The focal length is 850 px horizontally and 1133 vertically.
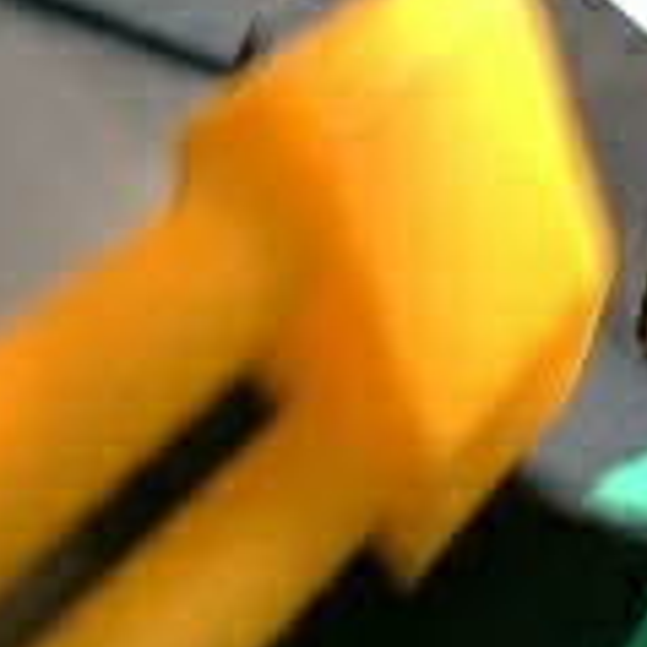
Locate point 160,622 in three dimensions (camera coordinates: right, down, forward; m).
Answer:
(-0.021, 0.029, 0.114)

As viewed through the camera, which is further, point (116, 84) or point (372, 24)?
point (116, 84)

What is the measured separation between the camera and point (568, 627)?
14.5cm

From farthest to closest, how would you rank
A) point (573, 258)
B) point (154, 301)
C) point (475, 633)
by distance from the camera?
point (475, 633) → point (573, 258) → point (154, 301)

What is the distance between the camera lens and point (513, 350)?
0.12m

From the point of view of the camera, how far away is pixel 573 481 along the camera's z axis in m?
0.35

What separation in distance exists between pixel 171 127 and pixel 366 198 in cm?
25.6

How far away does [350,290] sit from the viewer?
11.0 centimetres

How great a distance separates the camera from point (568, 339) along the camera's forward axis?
13.0cm

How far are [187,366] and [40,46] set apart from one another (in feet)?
0.83

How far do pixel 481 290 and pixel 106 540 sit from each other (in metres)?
0.09

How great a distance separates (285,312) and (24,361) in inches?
1.23

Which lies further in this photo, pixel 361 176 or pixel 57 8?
pixel 57 8

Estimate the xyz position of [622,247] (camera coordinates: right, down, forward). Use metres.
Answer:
(0.203, -0.039, 0.556)

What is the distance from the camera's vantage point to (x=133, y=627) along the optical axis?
0.11 m

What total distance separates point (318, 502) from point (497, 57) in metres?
0.05

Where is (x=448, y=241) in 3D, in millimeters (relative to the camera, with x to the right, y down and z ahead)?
(17, -8, 115)

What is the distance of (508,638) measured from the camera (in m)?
0.15

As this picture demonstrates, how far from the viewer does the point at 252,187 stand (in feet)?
0.36

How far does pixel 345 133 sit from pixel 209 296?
0.89 inches

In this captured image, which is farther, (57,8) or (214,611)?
(57,8)

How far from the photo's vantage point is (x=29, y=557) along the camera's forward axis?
10.3 cm

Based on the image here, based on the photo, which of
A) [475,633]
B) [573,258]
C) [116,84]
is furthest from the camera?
[116,84]
